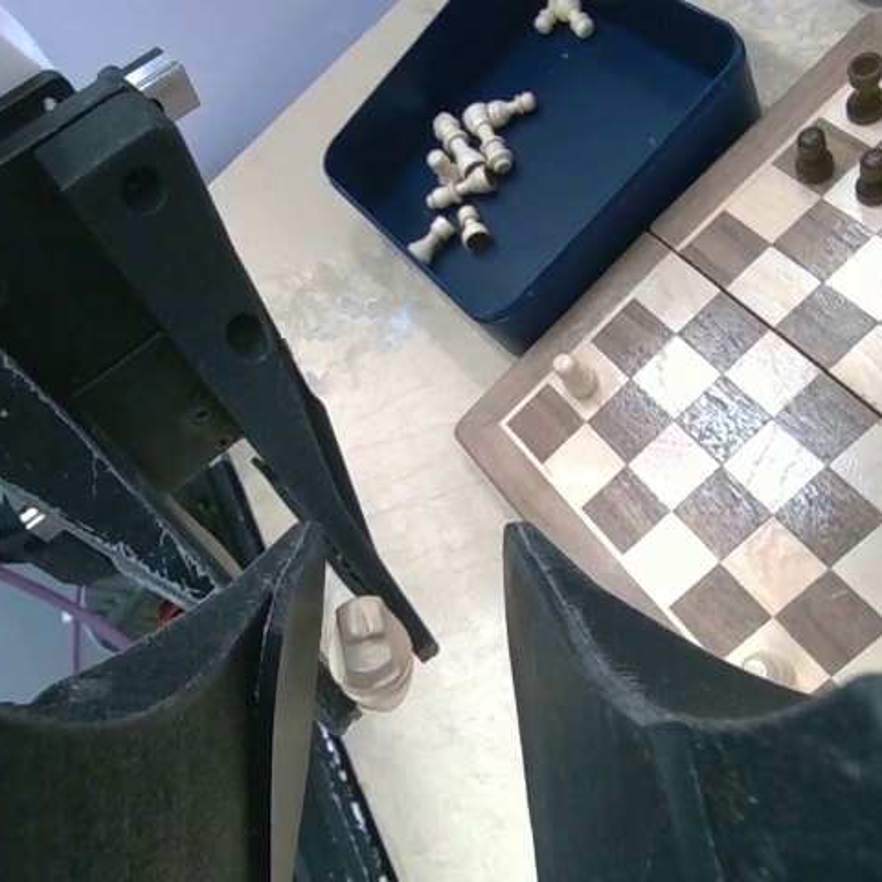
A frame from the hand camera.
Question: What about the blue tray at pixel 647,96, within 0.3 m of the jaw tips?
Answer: No

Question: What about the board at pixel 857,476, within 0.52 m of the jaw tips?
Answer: Yes

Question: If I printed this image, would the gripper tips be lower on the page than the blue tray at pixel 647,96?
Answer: Yes

